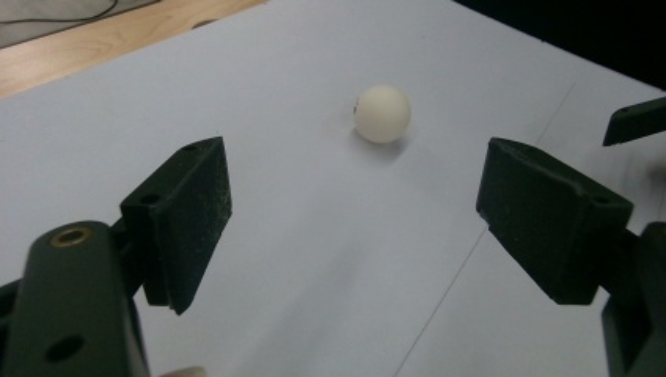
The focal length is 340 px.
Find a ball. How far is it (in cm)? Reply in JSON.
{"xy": [382, 113], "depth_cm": 21.8}
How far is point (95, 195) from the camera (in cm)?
18.9
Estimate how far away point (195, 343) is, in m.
0.150
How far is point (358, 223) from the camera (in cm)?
20.2
